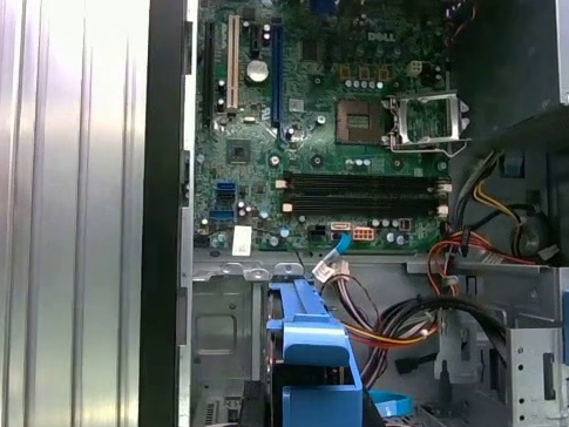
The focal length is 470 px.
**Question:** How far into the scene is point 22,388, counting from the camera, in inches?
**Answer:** 15.7 inches.

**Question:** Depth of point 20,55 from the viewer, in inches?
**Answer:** 16.6 inches.

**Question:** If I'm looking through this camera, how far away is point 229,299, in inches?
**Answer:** 16.5 inches.

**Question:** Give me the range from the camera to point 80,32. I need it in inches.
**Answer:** 16.9 inches.

